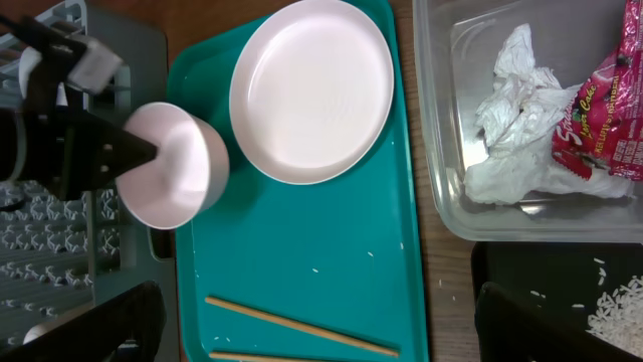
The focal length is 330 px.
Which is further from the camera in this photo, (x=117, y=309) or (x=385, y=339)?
(x=385, y=339)

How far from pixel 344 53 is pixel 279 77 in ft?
0.26

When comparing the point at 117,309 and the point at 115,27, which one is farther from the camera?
the point at 115,27

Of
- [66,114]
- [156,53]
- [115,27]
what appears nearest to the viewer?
[66,114]

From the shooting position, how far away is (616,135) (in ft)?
0.64

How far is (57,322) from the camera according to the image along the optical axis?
0.37m

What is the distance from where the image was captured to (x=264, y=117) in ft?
1.21

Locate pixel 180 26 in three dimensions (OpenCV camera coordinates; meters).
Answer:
(-0.190, -0.210, 0.444)

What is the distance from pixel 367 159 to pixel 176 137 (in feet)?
0.67

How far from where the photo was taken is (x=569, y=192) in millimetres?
225

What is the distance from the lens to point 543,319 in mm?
69

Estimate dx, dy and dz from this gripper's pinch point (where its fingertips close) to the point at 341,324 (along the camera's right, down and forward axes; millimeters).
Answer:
(23, 111, 233)

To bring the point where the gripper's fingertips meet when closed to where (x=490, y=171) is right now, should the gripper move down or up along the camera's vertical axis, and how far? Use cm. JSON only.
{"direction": "up", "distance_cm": 4.1}

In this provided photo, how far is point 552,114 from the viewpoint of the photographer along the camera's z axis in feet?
0.70

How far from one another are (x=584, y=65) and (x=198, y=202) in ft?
1.20

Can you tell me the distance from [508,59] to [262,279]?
31.8 cm

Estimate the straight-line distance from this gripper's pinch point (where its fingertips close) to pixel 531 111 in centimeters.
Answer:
20.5

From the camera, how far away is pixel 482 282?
0.897 ft

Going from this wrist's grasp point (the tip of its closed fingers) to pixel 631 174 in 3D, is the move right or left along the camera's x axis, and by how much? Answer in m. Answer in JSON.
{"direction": "right", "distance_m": 0.180}

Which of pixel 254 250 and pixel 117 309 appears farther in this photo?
pixel 254 250

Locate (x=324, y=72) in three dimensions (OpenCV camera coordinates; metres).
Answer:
(0.006, -0.111, 0.338)

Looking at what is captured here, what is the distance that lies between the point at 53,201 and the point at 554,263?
0.68m

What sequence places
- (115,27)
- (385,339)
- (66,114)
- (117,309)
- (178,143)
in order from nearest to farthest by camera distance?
(117,309), (66,114), (385,339), (178,143), (115,27)

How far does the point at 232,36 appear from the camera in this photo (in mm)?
392

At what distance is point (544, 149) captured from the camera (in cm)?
21.5

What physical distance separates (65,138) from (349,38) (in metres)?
0.27

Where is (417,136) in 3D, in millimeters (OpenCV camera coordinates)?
(91, -40, 300)
